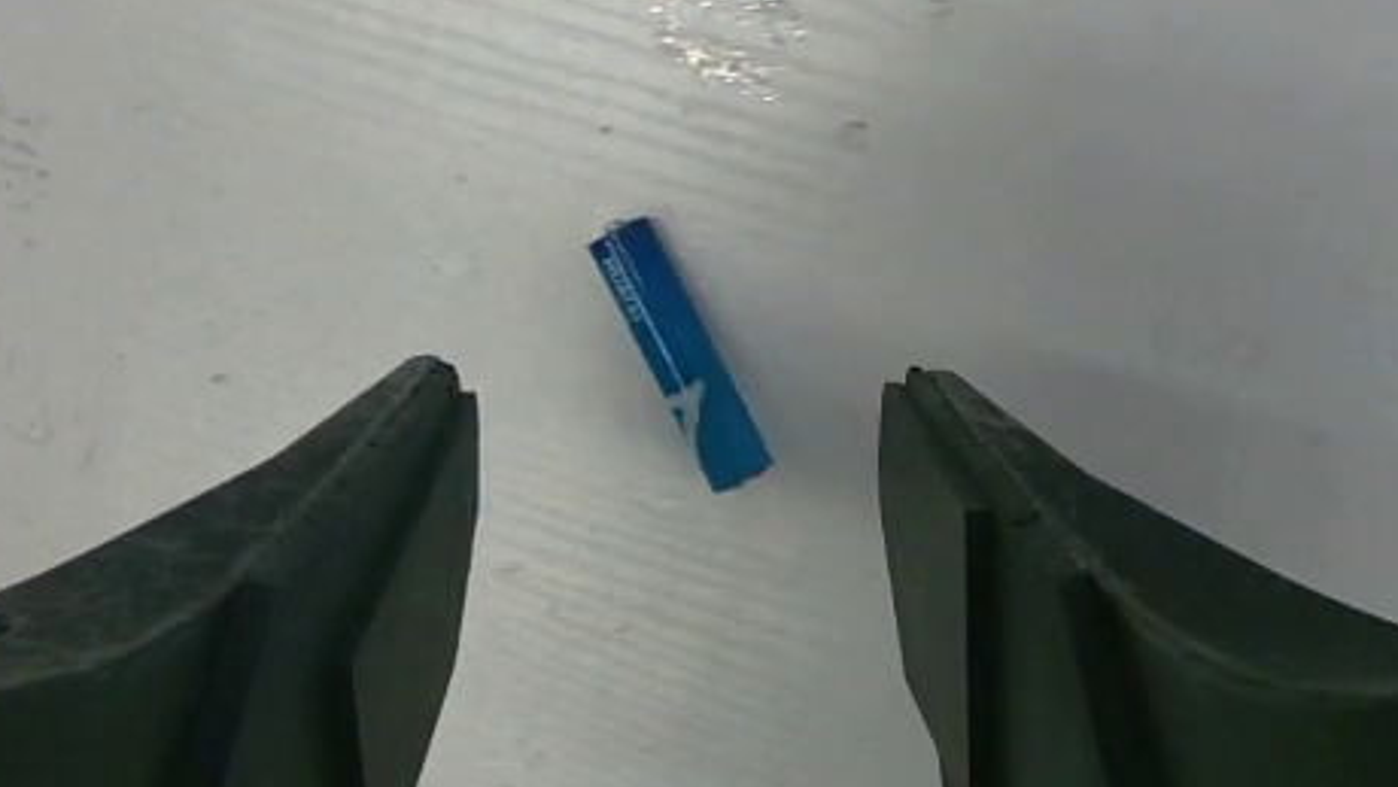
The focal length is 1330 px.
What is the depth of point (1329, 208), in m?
0.189
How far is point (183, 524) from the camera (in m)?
0.096
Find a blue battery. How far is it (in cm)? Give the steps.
Position in the image: (682, 353)
Edges: (616, 222), (745, 480)
Span in pixels = √((745 − 616)² + (480 − 222)²) = 288 px
Real span ≈ 4.4 cm
Depth = focal length × real span / span in pixels = 1330 × 4.4 / 288 = 20.3 cm
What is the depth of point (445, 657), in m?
0.138
